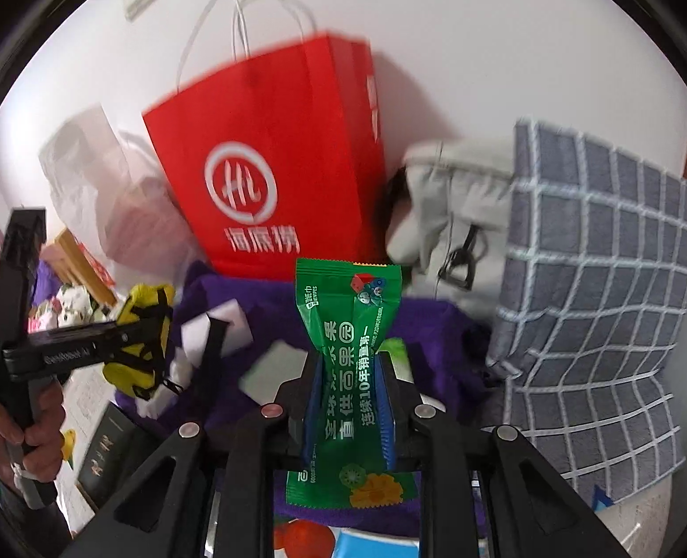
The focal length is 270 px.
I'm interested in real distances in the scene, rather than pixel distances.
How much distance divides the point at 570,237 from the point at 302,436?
0.594 feet

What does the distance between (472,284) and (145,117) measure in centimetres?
38.3

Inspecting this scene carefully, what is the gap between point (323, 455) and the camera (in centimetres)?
8.7

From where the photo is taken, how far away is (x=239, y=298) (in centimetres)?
32.3

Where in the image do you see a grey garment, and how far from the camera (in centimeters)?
(454, 202), 20.7 centimeters

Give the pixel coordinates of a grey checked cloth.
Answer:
(600, 299)

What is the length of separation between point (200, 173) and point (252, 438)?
0.869ft

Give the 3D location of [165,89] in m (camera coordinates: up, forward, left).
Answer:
(0.297, 0.275, 0.275)

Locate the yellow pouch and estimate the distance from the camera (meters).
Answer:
[129,375], 0.165 meters

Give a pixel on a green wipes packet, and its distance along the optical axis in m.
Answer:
(348, 343), 0.118 m

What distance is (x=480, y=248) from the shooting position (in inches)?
8.39

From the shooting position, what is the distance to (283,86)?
6.59 inches

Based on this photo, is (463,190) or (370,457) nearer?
(370,457)

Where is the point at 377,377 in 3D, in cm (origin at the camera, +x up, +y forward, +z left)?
(-3.8, 10.0, -1.3)

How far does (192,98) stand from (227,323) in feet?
0.764

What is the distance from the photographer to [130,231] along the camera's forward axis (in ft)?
0.902

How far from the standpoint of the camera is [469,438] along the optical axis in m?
0.063

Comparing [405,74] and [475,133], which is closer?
[405,74]

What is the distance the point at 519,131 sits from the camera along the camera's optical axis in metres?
0.125

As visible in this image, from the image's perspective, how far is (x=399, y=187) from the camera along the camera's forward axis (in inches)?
10.83

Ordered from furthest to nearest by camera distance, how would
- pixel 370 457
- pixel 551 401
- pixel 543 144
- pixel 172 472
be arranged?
pixel 551 401 > pixel 543 144 > pixel 370 457 > pixel 172 472
